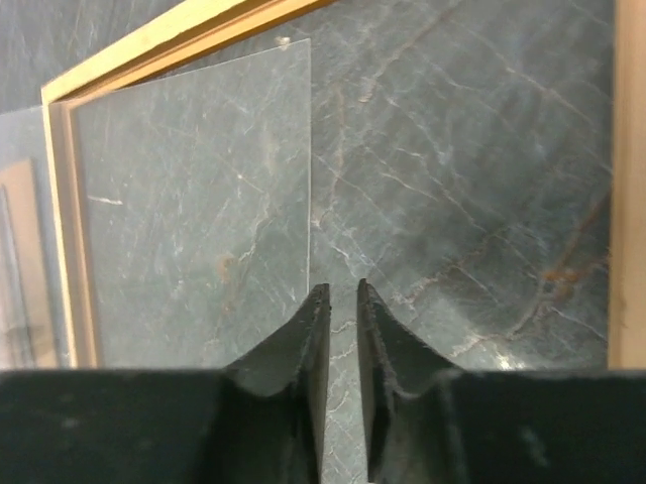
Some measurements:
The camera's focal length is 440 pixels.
Pixel 34,293 vs the sheet @ 194,222: is the first one nearer the camera? Return a boolean. false
In this picture, how far from the camera is pixel 260,222? Give it in centimeters. 23.0 centimetres
Who's farther from the camera here, pixel 268,51 or pixel 607,20? pixel 268,51
Can you tell how far pixel 238,248 is from the camera? Give it in centimeters. 24.5 centimetres
What's the distance between pixel 268,51 and the sheet @ 194,222? Give it in centimeters. 11.4 centimetres
